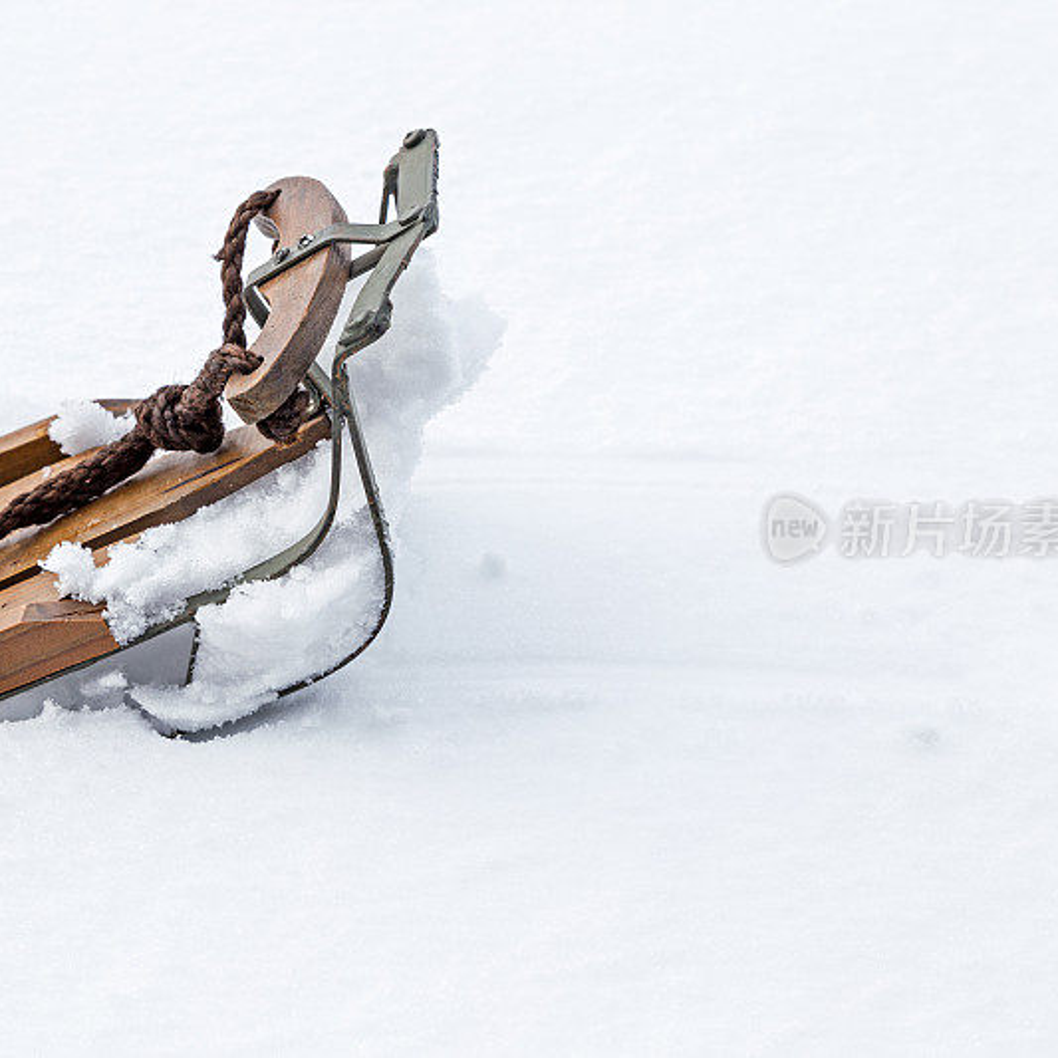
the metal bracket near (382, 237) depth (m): 0.735
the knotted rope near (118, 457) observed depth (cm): 80.3
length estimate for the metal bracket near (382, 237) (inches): 3.4
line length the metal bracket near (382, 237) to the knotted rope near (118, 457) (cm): 13.9
